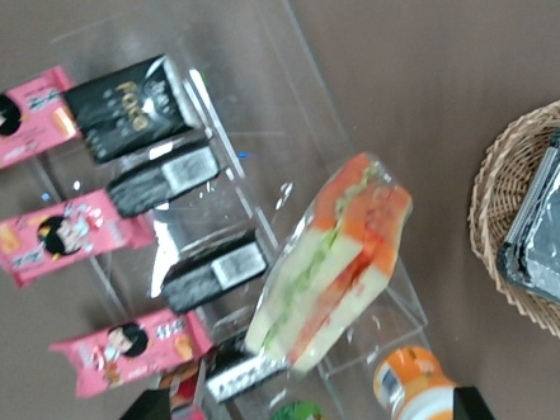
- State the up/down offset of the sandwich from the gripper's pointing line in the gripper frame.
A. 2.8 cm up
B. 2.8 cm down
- A. 2.8 cm up
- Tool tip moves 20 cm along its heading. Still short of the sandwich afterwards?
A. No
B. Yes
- A. No
